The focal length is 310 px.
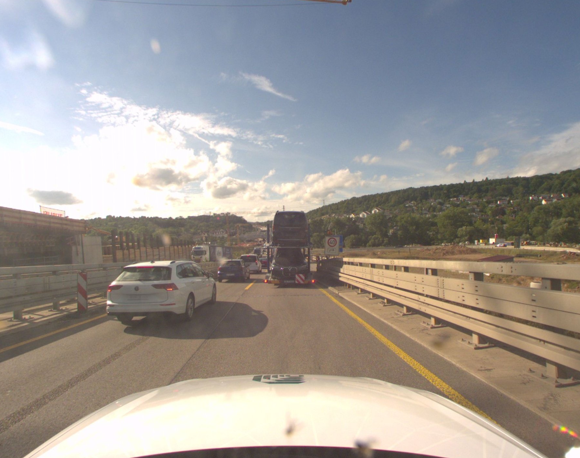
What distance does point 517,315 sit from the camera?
3914mm

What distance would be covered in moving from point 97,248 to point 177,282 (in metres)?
40.3

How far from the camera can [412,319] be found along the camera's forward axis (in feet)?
22.5

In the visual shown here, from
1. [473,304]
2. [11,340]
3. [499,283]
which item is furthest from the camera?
[11,340]

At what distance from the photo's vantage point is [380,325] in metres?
6.61

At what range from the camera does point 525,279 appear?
50.4 meters

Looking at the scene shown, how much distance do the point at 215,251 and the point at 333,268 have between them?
48.4 metres

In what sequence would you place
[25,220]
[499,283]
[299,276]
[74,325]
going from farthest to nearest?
[25,220]
[299,276]
[74,325]
[499,283]

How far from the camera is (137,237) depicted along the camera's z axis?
167 ft

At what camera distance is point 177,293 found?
6.61 meters

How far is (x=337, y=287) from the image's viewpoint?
14435 millimetres

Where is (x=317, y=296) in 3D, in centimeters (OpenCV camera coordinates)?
(99, 249, 1165)

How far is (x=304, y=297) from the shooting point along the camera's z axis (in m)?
11.3

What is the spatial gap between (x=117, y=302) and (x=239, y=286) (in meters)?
9.80

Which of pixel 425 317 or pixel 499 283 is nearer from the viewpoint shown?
pixel 499 283

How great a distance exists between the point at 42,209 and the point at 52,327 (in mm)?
29729

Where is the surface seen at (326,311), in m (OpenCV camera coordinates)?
(0.98, 2.23, 8.47)

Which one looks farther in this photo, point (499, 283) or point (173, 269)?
point (173, 269)

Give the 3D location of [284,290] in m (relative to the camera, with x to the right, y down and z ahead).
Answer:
(-0.29, 2.77, 14.17)

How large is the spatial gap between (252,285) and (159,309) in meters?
10.5

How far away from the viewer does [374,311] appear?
796cm

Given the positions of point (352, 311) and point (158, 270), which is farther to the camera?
point (352, 311)

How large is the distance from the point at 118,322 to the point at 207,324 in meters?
1.83
